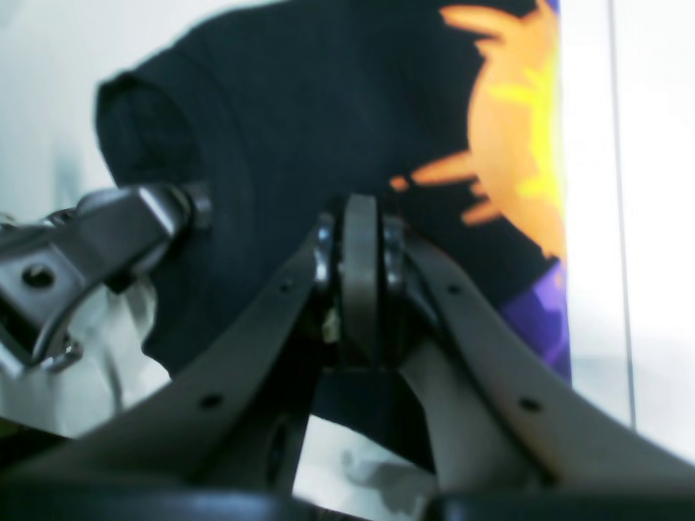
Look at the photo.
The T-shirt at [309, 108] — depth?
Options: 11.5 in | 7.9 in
7.9 in
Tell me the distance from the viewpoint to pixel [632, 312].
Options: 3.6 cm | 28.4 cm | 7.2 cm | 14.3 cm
14.3 cm
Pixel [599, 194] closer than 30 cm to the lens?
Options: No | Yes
Yes
